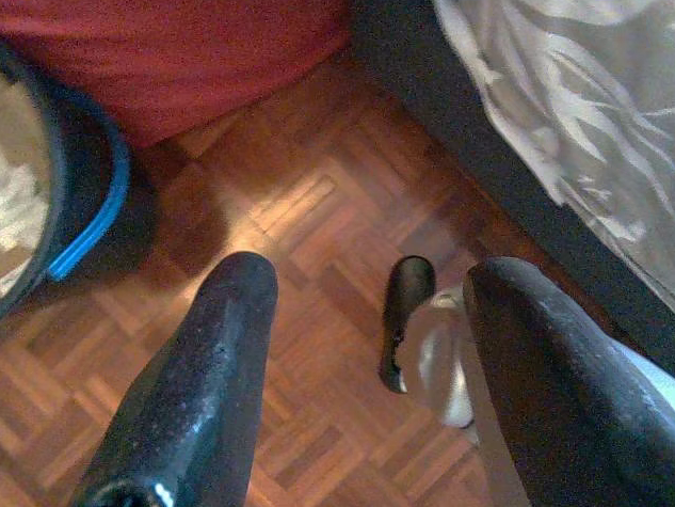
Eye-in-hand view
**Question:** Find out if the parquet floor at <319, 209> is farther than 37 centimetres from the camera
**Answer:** Yes.

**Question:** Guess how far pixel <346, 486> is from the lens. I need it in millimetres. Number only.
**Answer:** 636

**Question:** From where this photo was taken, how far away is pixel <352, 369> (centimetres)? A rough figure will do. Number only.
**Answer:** 63

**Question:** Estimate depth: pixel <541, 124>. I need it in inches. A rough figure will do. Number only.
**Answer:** 15

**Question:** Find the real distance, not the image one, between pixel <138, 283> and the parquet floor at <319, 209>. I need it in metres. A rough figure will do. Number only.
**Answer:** 0.28

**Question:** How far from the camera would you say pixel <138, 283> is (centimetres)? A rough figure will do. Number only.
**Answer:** 62

